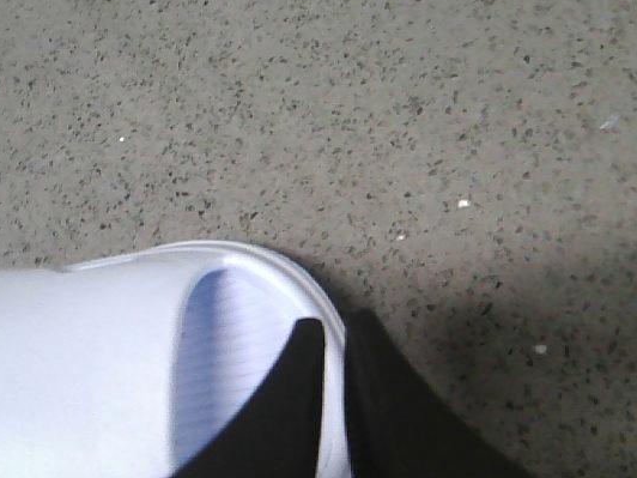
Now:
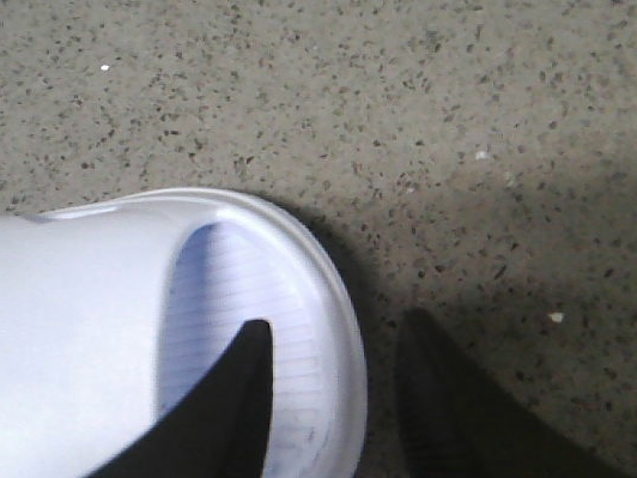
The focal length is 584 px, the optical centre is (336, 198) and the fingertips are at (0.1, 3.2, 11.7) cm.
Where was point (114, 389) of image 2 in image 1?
[130, 425]
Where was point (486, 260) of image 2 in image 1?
[473, 298]
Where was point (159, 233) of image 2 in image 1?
[172, 278]
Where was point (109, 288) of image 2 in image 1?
[126, 329]
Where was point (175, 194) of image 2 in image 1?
[186, 246]
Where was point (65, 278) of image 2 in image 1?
[86, 321]
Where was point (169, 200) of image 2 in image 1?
[180, 251]
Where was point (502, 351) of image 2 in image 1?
[492, 382]
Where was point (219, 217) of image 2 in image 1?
[227, 263]
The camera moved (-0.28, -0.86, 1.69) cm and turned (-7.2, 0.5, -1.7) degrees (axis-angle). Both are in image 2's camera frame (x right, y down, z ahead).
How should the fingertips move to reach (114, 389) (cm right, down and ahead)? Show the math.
Same point in image 1: (130, 425)
Lens distortion: small
Corrected for the turn = (130, 425) rotated by (7.2, -0.5, 1.7) degrees = (127, 339)
Shift in y = 339 - 389 = -50 px
Pixels from centre = 339 - 198 = 141 px
Depth = (focal length * move down - pixels from centre * move ahead) / shift = (584 * (-0.86) - 141 * 1.69) / (-50) = (-502.24 - 238.29) / (-50) = -740.53 / (-50) = 14.8 cm
Right of the camera = (x - centre x) * depth / focal length = (114 - 336) * 14.8 / 584 = -5.6 cm
Down from the camera = (y - centre y) * depth / focal length = (389 - 198) * 14.8 / 584 = 4.8 cm
Offset = (right, down, depth) - fingertips = (-5.6, 4.8, 14.8) - (0.1, 3.2, 11.7) = (-5.7, 1.6, 3.1) cm
Between the fingers? no
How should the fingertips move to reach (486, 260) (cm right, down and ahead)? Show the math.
Same point in image 1: (473, 298)
Lens distortion: small
Corrected for the turn = (473, 298) rotated by (7.2, -0.5, 1.7) degrees = (464, 227)
Shift in y = 227 - 260 = -33 px
Pixels from centre = 227 - 198 = 29 px
Depth = (focal length * move down - pixels from centre * move ahead) / shift = (584 * (-0.86) - 29 * 1.69) / (-33) = (-502.24 - 49.01) / (-33) = -551.25 / (-33) = 16.7 cm
Right of the camera = (x - centre x) * depth / focal length = (486 - 336) * 16.7 / 584 = 4.3 cm
Down from the camera = (y - centre y) * depth / focal length = (260 - 198) * 16.7 / 584 = 1.8 cm
Offset = (right, down, depth) - fingertips = (4.3, 1.8, 16.7) - (0.1, 3.2, 11.7) = (4.2, -1.4, 5.0) cm
Between the fingers? no
